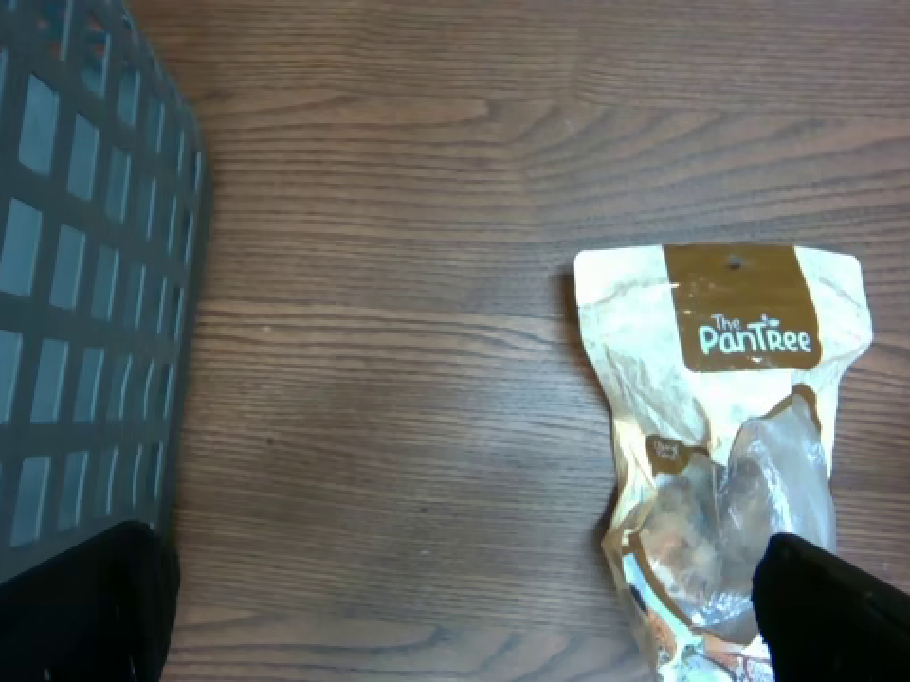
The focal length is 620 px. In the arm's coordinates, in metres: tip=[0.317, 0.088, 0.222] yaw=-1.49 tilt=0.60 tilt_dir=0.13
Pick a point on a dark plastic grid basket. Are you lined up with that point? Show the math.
Dark plastic grid basket: at (33, 180)
Going straight down, the gripper lands at: (470, 470)
Error right in the image: about -0.124 m
Error up in the image: about 0.090 m
Image right, in the arm's axes = (cos(yaw), sin(yaw)) = (cos(-1.49), sin(-1.49)) = (0.081, -0.997)
Image up, in the arm's axes = (-sin(yaw), cos(yaw)) = (0.997, 0.081)
Move = error right * image right + error up * image up = -0.124 * (0.081, -0.997) + 0.090 * (0.997, 0.081) = (0.080, 0.131) m
Goal = tip + move = (0.317, 0.088) + (0.080, 0.131) = (0.397, 0.219) m
Distance to move = sqrt(0.080^2 + 0.131^2) = 0.153 m
Lined up (within 0.02 m)? 0.153 >= 0.02, so no
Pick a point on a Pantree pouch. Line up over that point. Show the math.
Pantree pouch: at (725, 324)
Going straight down, the gripper lands at: (470, 470)
Error right in the image: about 0.118 m
Error up in the image: about 0.070 m
Image right, in the arm's axes = (cos(yaw), sin(yaw)) = (cos(-1.49), sin(-1.49)) = (0.081, -0.997)
Image up, in the arm's axes = (-sin(yaw), cos(yaw)) = (0.997, 0.081)
Move = error right * image right + error up * image up = 0.118 * (0.081, -0.997) + 0.070 * (0.997, 0.081) = (0.079, -0.112) m
Goal = tip + move = (0.317, 0.088) + (0.079, -0.112) = (0.396, -0.024) m
Distance to move = sqrt(0.079^2 + (-0.112)^2) = 0.137 m
Lined up before the move (within 0.02 m)? 0.137 >= 0.02, so no
